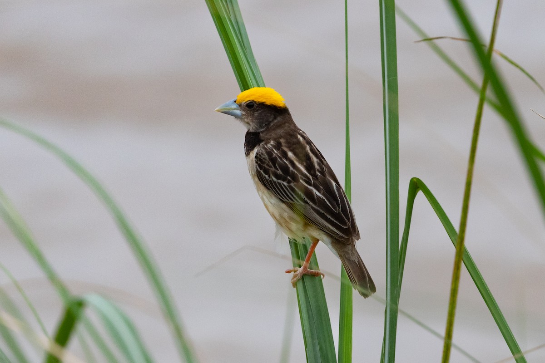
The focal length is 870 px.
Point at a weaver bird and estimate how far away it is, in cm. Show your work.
Position in the image: (297, 183)
Edges: (243, 92), (364, 296)
Size in pixels = sqrt((364 - 243)^2 + (296 - 92)^2) = 237 px
Physical size: about 14.0 cm
Distance = focal length * physical size / size in pixels = 870 * 14.0 / 237 = 51.4 cm
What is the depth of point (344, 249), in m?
0.498
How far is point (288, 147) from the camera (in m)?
0.529
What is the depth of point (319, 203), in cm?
49.3
